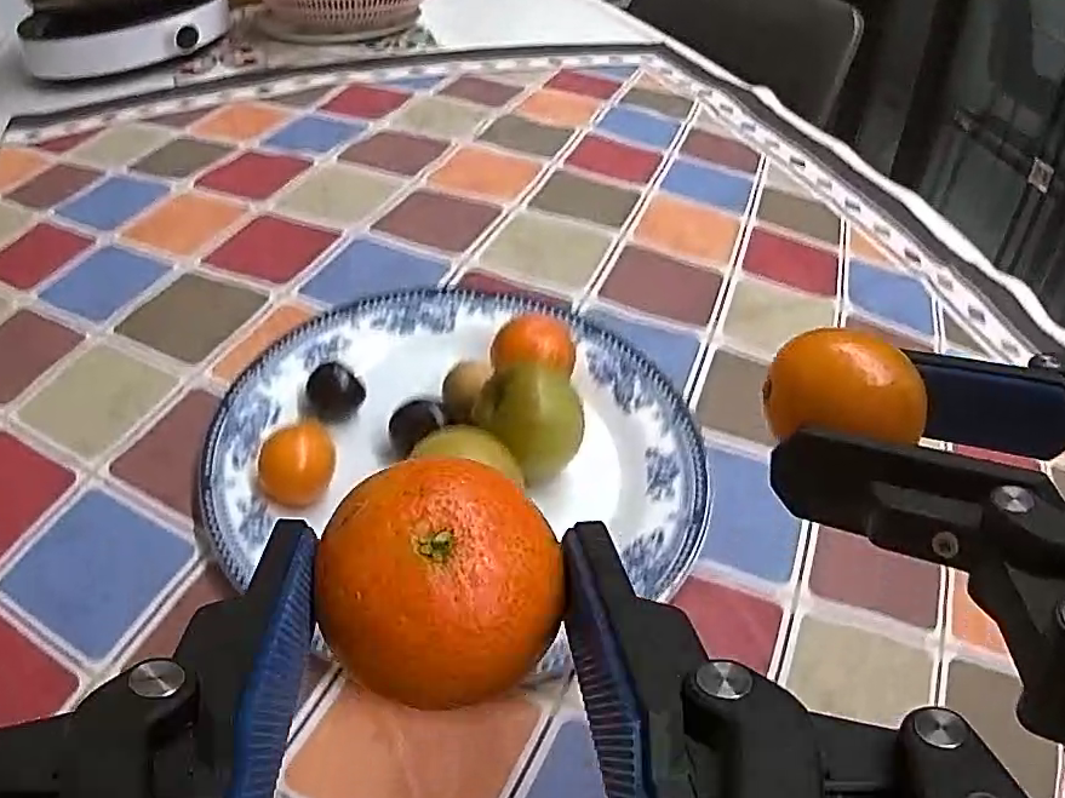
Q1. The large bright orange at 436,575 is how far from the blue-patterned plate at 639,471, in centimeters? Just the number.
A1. 22.9

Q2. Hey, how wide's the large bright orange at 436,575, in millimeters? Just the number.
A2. 37

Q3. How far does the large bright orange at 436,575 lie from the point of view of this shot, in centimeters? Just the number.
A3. 10.2

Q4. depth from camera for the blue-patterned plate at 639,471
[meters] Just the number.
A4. 0.313

